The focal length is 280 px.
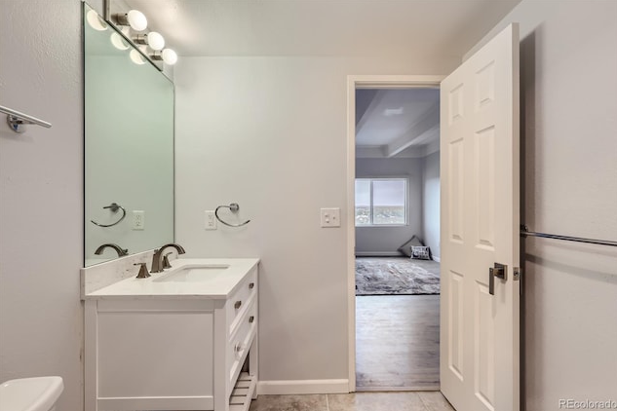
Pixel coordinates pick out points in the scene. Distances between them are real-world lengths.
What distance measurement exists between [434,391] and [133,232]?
6.99 feet

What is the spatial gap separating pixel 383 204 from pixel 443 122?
5426 millimetres

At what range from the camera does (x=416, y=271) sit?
531 centimetres

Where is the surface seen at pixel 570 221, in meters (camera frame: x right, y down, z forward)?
(1.07, 0.07, 1.15)

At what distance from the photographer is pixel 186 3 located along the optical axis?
1422 millimetres

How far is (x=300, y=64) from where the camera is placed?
1.89 meters

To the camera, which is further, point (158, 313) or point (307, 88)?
point (307, 88)

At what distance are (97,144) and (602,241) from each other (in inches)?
79.3

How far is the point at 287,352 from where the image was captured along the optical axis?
6.23ft

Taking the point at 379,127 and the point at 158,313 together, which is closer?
the point at 158,313

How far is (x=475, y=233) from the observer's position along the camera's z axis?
151cm

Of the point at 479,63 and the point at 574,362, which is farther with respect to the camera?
the point at 479,63

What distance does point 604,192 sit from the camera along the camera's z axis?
1.02 metres

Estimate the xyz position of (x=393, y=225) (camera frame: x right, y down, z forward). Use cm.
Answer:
(210, 50, 701)

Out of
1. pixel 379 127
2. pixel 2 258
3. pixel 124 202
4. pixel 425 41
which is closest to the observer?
pixel 2 258

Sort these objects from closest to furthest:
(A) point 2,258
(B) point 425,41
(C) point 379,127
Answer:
(A) point 2,258
(B) point 425,41
(C) point 379,127

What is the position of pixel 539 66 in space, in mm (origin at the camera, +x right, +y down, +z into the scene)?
(1058, -636, 1288)

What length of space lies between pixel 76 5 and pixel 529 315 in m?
2.40

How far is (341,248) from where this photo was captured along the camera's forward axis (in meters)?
1.91

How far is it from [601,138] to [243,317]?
1692 millimetres

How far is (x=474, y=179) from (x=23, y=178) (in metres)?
1.90

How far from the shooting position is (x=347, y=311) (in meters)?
1.91

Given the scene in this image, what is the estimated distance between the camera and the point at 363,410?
1.72m
